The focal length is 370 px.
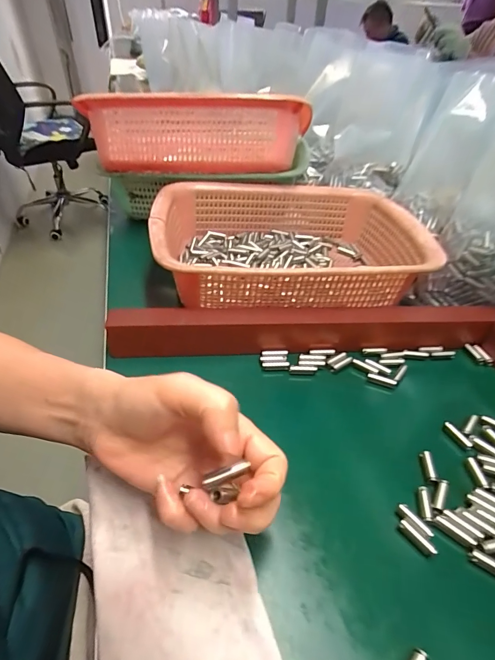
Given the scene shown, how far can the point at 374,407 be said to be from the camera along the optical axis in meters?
0.661

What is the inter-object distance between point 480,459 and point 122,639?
0.267 metres

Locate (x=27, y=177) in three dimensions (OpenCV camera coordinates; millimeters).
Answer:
(-1249, -844, 2161)

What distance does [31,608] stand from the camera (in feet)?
0.816

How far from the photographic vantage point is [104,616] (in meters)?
0.172

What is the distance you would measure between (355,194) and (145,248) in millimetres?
318

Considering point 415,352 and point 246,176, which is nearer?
point 415,352

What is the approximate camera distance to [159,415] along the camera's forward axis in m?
0.178

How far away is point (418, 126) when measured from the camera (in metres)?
0.476

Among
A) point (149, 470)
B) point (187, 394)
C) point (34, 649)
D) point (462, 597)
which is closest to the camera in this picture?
point (187, 394)

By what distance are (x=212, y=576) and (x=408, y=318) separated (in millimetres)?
282

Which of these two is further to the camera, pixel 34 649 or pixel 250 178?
pixel 250 178

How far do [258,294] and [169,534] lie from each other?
0.232 m

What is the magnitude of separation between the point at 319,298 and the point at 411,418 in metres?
0.376

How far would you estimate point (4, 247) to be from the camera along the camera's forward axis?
2.314 meters

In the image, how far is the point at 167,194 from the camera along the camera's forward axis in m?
0.461

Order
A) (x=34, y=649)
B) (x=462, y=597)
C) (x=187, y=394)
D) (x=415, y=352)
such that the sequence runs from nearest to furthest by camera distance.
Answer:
(x=187, y=394) → (x=34, y=649) → (x=415, y=352) → (x=462, y=597)

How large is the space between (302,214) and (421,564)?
1.752ft

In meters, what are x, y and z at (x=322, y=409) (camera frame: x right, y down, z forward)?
(0.146, 0.160, 0.704)

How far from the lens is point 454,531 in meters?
0.225

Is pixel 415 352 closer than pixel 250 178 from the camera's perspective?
Yes

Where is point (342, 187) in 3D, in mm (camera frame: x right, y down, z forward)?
(129, -189, 528)

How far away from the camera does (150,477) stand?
0.201 m
